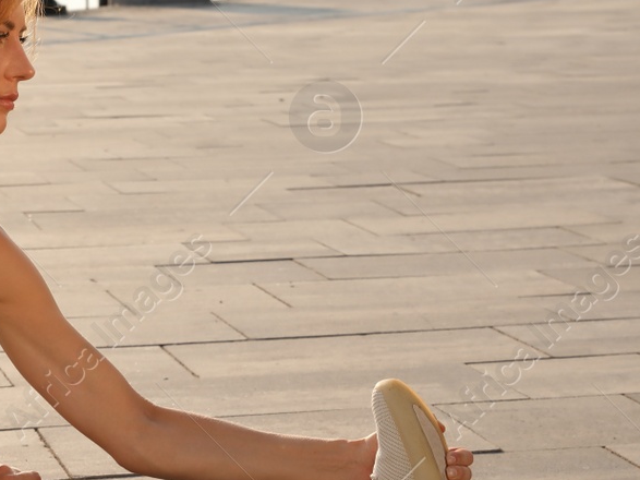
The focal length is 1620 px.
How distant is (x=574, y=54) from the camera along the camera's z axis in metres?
13.9

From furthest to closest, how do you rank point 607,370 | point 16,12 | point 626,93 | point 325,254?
1. point 626,93
2. point 325,254
3. point 607,370
4. point 16,12

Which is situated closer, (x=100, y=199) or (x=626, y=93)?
(x=100, y=199)

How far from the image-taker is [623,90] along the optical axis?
1120cm

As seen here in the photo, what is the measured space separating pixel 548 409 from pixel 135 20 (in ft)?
45.6

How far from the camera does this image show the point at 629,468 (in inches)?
146

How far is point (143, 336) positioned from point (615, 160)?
4.01 m

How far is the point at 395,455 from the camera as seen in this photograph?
2754 mm

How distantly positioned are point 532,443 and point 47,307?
54.8 inches

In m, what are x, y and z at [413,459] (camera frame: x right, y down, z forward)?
(0.16, 0.37, 2.74)

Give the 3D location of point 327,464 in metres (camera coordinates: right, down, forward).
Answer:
(0.01, 0.41, 2.95)

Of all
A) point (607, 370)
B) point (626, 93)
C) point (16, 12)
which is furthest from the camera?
point (626, 93)

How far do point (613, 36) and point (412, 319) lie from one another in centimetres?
1102

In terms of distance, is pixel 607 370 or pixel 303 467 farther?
pixel 607 370

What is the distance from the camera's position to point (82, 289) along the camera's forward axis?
17.3 ft

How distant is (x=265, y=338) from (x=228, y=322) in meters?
0.23

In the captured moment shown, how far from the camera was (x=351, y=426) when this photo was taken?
3.96 meters

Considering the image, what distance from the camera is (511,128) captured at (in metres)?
9.35

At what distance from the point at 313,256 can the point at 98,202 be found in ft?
4.52

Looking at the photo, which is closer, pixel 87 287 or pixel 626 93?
pixel 87 287

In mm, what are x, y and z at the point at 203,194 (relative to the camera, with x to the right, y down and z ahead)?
(-512, -200, 7131)

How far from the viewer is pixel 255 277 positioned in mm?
5591

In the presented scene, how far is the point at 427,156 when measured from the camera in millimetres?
8256
